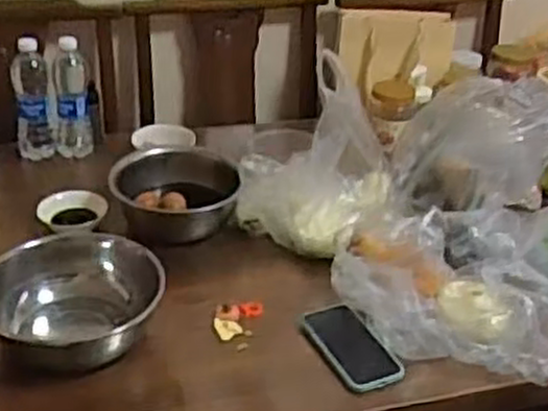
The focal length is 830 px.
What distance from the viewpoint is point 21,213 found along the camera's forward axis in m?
1.467

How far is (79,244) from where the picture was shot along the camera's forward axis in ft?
3.732

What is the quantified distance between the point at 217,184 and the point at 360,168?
23.0 cm

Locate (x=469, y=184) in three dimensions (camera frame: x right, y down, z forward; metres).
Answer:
(0.292, -0.032, 1.228)

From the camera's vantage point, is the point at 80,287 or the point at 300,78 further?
the point at 300,78

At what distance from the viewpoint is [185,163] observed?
1.343 m

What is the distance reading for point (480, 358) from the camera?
107.1cm

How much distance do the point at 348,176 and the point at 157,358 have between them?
40.4cm

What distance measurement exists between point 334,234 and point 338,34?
1.782 feet

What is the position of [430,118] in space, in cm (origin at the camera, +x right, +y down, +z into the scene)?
(24.3, -13.5, 127.8)

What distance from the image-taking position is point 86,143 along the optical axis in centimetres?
153.7

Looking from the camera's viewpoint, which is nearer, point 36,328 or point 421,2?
point 36,328

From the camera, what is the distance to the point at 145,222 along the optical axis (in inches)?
51.95

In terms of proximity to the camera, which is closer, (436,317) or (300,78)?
(436,317)

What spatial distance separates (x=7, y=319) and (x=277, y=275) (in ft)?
1.293

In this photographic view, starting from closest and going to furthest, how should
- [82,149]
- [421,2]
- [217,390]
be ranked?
1. [217,390]
2. [82,149]
3. [421,2]

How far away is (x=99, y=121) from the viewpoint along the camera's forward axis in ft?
5.132

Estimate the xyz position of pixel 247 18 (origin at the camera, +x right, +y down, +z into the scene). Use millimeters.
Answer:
(-52, -377, 1659)

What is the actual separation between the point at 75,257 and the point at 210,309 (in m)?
0.207

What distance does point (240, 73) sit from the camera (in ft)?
5.554

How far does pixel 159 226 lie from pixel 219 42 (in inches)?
19.74

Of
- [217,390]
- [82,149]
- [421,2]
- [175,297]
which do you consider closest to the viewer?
[217,390]

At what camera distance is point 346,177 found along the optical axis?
1284 millimetres
